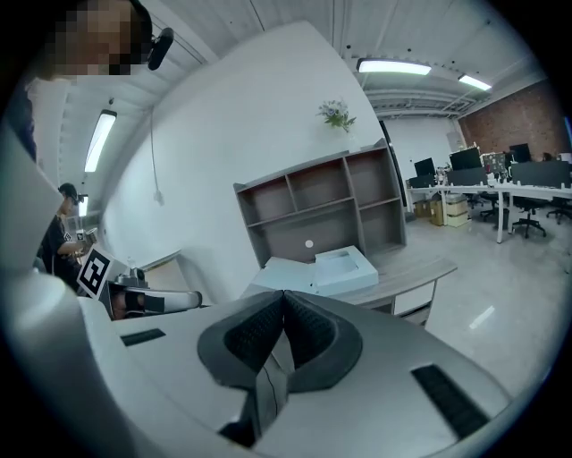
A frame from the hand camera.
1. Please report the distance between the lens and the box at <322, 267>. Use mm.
The box at <322, 267> sits about 700 millimeters away.
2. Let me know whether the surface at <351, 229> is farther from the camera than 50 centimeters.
Yes.
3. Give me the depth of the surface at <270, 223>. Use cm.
Estimated at 88 centimeters.
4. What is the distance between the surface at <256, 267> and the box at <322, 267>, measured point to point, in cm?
52 centimeters or so.
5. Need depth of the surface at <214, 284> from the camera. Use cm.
It's about 113 centimeters away.
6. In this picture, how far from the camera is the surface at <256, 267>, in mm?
Approximately 986 millimeters.
